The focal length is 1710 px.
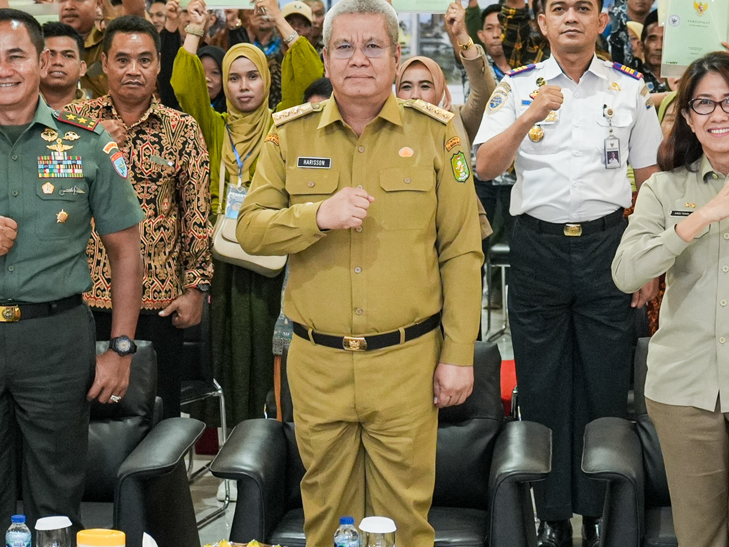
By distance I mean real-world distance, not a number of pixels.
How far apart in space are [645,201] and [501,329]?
4.66m

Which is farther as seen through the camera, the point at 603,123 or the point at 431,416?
the point at 603,123

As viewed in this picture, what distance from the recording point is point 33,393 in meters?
4.13

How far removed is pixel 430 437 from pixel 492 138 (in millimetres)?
1181

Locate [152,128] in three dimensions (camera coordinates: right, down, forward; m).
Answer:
(-0.68, -0.47, 5.47)

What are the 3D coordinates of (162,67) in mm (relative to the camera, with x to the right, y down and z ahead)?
(-850, -868, 7167)

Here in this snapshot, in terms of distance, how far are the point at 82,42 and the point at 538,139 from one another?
7.49 ft

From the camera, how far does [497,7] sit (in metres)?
7.47

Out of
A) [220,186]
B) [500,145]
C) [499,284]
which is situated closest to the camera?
[500,145]

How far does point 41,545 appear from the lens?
12.3ft

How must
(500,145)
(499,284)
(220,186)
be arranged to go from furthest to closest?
(499,284) → (220,186) → (500,145)

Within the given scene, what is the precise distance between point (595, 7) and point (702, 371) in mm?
1494

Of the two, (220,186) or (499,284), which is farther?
(499,284)

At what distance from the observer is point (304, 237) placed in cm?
380

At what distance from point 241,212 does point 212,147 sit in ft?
9.14

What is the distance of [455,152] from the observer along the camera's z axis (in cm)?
399

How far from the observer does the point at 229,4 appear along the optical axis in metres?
6.31

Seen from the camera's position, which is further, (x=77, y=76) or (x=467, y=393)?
(x=77, y=76)

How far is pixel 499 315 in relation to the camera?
919 centimetres

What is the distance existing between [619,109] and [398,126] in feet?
4.45

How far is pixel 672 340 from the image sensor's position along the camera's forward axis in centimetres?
408

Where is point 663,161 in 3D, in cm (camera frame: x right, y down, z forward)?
(72, -27, 410)

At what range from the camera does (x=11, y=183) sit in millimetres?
4144
